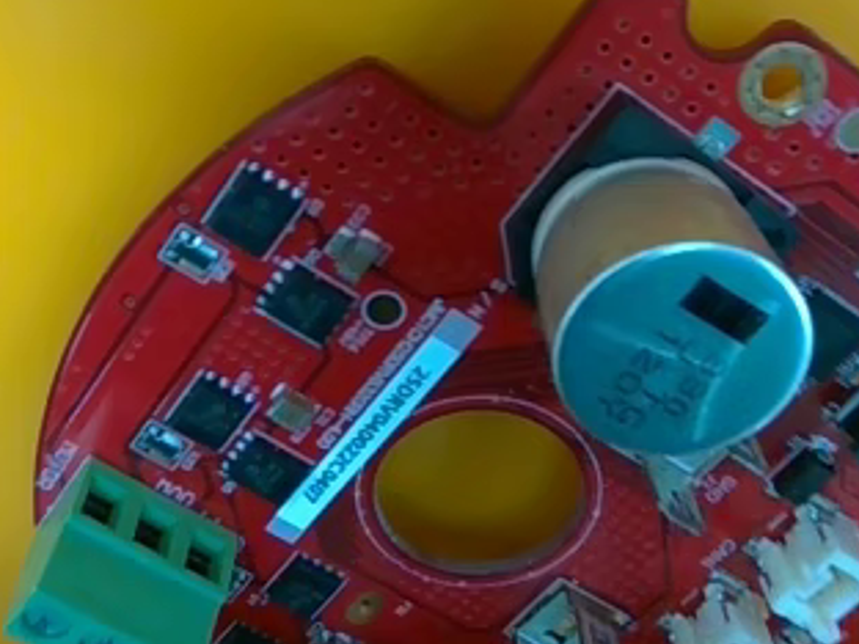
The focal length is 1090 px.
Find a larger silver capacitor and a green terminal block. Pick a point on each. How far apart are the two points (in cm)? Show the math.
Larger silver capacitor: at (659, 317), depth ≈ 6.5 cm
Green terminal block: at (122, 576), depth ≈ 8.7 cm
Offset in the image plane ≈ 4.3 cm
Depth offset = 8.7 - 6.5 = 2.2 cm
Total distance = √(offset in the image plane² + depth offset²) = √(4.3² + 2.2²) = 4.8 cm
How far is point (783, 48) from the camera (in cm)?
7.4
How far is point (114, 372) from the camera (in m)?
0.09
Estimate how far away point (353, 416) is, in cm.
9.2
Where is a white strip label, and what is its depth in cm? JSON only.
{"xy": [375, 425], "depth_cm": 9.3}
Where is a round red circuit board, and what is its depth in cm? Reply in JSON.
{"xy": [317, 317], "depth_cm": 8.7}
